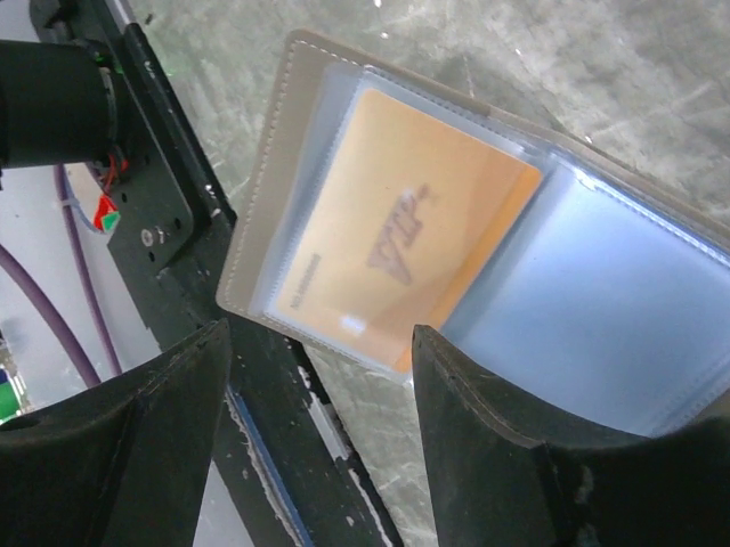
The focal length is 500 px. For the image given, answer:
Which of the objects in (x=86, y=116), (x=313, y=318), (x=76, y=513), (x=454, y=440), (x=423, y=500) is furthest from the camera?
(x=86, y=116)

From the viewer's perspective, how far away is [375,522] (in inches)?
9.05

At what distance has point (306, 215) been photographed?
6.07 inches

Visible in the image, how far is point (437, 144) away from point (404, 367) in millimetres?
80

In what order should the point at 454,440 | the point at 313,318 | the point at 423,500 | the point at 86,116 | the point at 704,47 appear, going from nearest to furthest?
1. the point at 454,440
2. the point at 704,47
3. the point at 313,318
4. the point at 423,500
5. the point at 86,116

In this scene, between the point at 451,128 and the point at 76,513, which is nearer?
the point at 76,513

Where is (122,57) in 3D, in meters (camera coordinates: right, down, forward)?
(-0.130, -0.116, 0.256)

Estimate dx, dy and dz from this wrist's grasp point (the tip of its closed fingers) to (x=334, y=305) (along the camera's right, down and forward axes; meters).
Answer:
(0.004, -0.007, 0.021)

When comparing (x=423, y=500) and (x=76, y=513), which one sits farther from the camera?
(x=423, y=500)

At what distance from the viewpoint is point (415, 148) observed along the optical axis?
0.447 feet

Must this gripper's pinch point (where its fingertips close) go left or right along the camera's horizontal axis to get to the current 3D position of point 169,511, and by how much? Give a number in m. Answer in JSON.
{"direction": "left", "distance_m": 0.024}

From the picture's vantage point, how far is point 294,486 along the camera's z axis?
264 millimetres

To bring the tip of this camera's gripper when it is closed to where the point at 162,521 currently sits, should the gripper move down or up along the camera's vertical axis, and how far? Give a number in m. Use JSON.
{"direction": "down", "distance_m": 0.029}

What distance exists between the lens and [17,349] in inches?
22.06

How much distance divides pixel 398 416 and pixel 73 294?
0.317 meters

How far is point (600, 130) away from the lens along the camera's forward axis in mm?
134

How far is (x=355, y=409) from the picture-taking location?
0.220 metres

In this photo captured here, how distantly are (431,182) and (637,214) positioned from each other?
52 mm

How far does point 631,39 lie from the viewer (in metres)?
0.125

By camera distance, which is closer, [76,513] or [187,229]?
[76,513]

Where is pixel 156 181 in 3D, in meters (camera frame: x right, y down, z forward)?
(-0.111, -0.049, 0.256)

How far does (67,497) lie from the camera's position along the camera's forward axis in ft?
0.194

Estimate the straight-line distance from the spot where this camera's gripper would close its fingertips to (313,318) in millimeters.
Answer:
25

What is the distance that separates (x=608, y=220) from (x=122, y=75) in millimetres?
246

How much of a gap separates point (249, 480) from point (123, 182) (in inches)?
7.41

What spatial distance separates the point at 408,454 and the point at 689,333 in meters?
0.120

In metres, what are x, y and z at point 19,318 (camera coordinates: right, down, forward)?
(-0.383, 0.050, 0.524)
